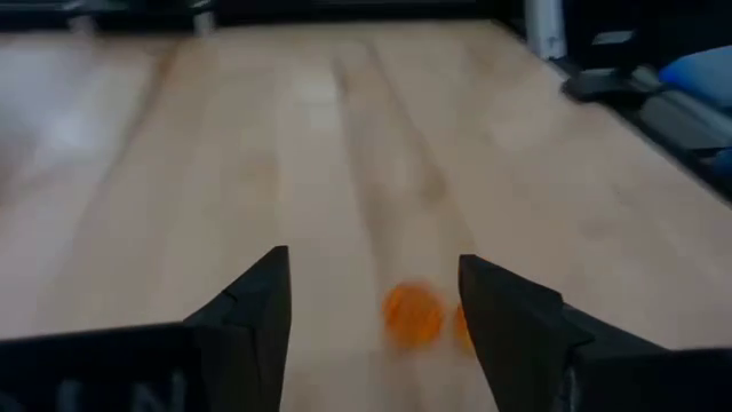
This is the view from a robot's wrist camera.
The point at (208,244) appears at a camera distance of 7 inches.
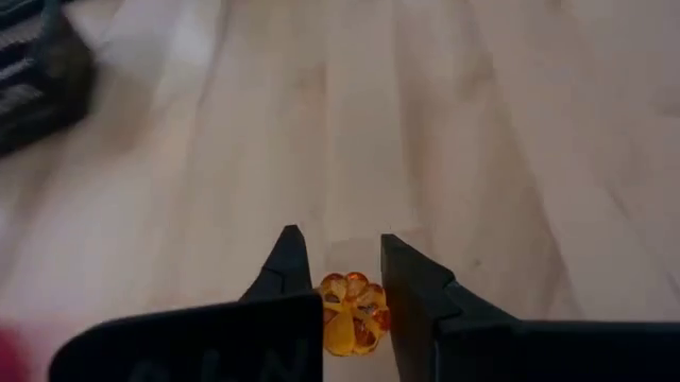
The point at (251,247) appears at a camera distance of 7 inches.
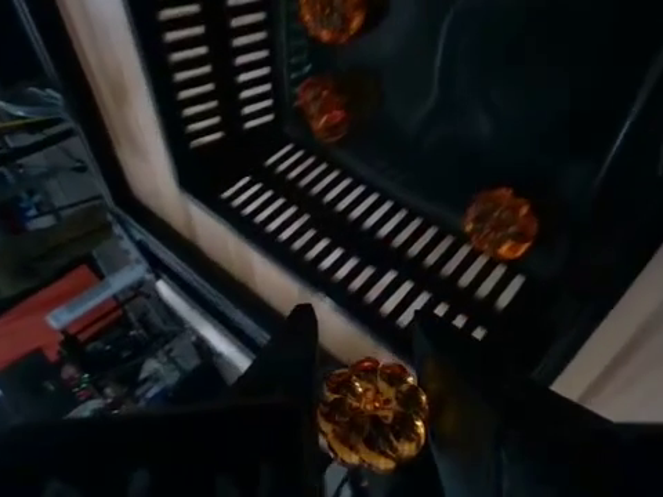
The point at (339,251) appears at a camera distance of 7 inches.
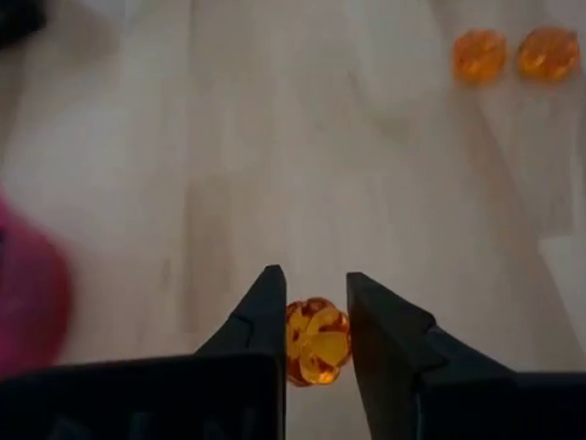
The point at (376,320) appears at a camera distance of 3 inches.
